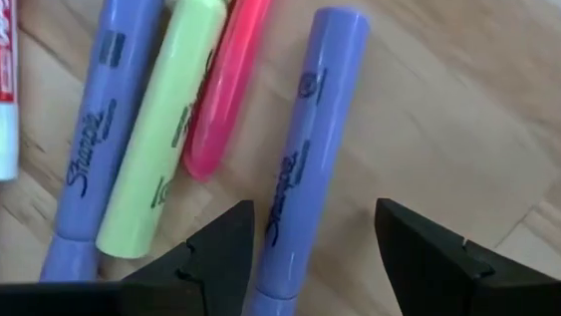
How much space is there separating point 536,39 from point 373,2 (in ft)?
0.178

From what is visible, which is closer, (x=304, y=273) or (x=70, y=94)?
(x=304, y=273)

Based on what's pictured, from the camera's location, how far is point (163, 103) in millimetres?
107

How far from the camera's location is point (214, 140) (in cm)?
11.1

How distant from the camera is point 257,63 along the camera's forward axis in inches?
4.58

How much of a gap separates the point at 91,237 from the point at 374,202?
0.100 meters

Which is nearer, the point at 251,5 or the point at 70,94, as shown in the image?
the point at 251,5

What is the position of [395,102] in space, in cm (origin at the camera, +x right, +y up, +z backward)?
(3.9, 1.9, -11.0)

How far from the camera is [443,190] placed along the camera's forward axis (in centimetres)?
10.9

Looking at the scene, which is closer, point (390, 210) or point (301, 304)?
point (390, 210)

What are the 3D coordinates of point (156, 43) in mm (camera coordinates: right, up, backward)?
(-45, 42, -119)

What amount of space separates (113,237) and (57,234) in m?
0.023

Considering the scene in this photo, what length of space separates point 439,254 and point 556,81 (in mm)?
80

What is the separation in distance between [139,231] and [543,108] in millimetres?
141

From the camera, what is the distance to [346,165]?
0.372 feet

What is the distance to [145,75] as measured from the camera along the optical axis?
0.369ft

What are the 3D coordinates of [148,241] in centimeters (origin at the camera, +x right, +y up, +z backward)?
(-4.6, -2.9, -11.5)

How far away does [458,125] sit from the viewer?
10.7 centimetres

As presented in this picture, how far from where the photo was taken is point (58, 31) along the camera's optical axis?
0.127m

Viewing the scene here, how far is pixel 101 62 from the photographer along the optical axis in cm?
10.7
